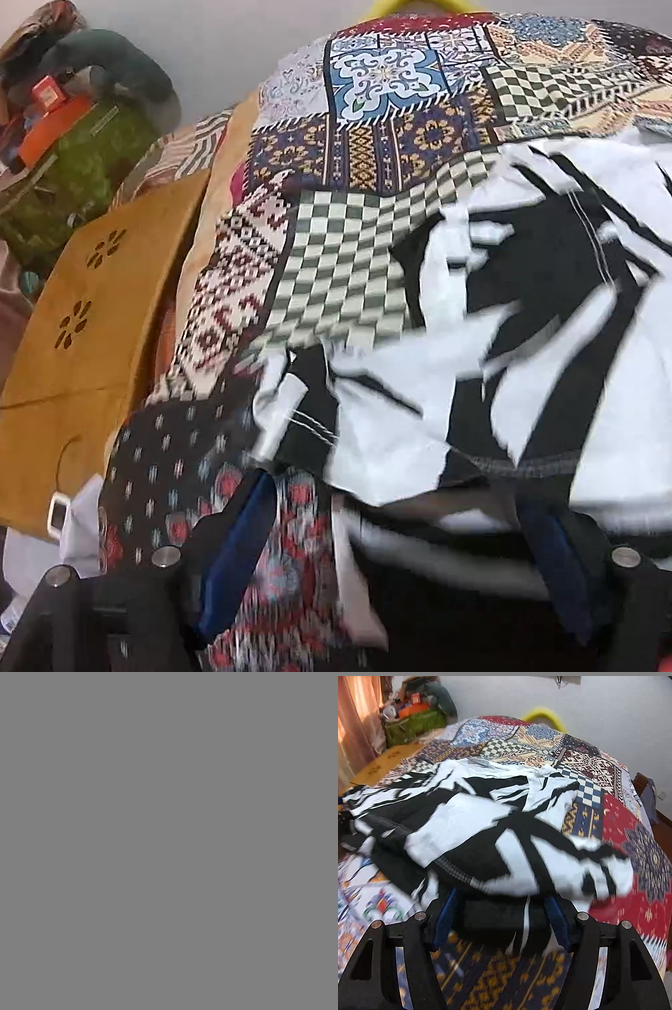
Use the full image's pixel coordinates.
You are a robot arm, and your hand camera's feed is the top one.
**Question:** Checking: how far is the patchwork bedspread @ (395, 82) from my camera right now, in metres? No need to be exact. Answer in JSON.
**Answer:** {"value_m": 0.40}

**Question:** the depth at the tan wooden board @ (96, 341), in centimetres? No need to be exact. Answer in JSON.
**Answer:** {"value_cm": 42}

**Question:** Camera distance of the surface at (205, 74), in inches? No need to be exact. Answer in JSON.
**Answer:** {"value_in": 46}

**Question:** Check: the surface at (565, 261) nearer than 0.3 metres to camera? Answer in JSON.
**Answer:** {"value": true}

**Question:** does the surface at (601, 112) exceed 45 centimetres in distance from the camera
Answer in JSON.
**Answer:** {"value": false}

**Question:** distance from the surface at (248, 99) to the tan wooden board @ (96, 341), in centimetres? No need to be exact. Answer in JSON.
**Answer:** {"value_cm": 39}

